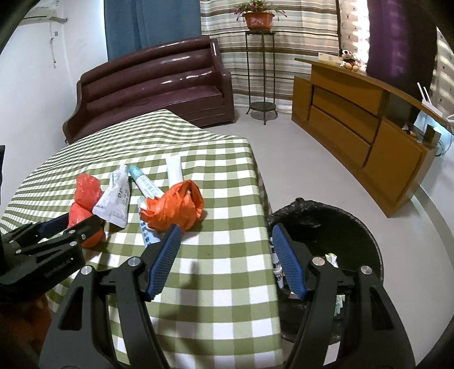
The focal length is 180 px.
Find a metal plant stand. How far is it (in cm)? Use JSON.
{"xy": [264, 105], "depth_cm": 161.4}
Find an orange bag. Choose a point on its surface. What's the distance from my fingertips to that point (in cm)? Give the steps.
Where the fingertips would meet: at (228, 231), depth ≈ 12.9 cm
Orange bag: at (180, 206), depth ≈ 14.4 cm
Ahead = object depth − fingertip depth = 14.4 − 12.9 = 1.5 cm
Right of the fingertips ≈ -4.1 cm
Down from the fingertips ≈ -1.7 cm
Straight-line distance = √(ahead² + right² + down²) = √(1.5² + (-4.1)² + (-1.7)²) = 4.7 cm
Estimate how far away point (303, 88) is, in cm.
126.8
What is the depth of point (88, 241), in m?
0.135
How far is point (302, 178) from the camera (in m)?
1.061
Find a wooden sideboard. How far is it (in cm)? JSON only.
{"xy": [355, 114], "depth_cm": 82.6}
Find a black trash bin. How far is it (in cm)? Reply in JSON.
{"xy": [327, 228], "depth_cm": 27.1}
